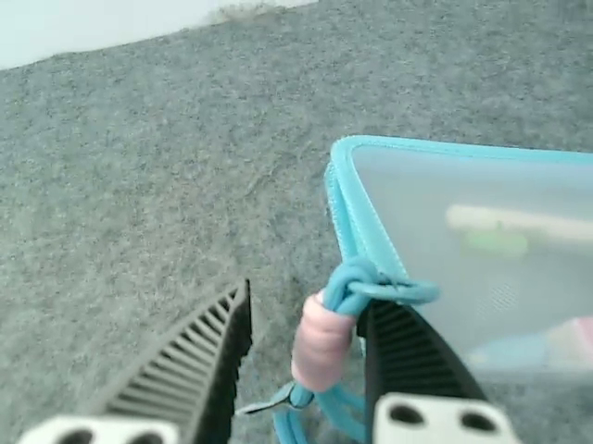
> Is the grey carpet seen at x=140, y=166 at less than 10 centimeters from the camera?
no
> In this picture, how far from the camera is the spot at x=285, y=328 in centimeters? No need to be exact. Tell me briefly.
It's about 21 centimeters away.
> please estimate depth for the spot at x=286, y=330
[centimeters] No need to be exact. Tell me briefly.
21 centimeters from the camera.
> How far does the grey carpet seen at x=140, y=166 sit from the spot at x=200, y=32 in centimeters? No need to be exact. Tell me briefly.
Around 16 centimeters, point to point.
